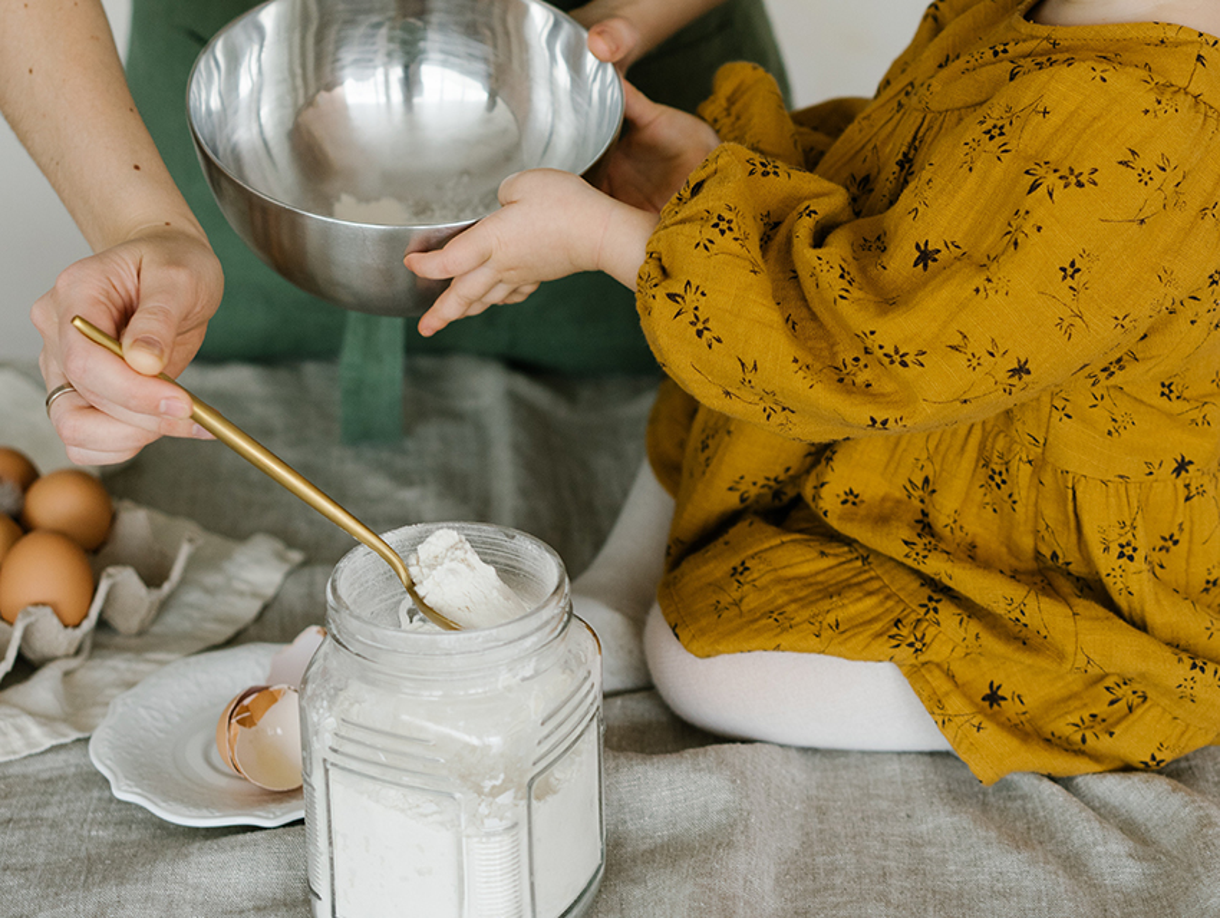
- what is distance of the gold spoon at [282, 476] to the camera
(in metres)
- about 0.615 metres
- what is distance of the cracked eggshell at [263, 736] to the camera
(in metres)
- about 0.708 metres
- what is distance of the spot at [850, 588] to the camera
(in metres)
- about 0.778 metres
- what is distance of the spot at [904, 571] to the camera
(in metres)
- about 0.775 metres
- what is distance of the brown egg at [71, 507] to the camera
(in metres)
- about 0.861 metres
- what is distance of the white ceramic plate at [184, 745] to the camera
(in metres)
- about 0.748 metres
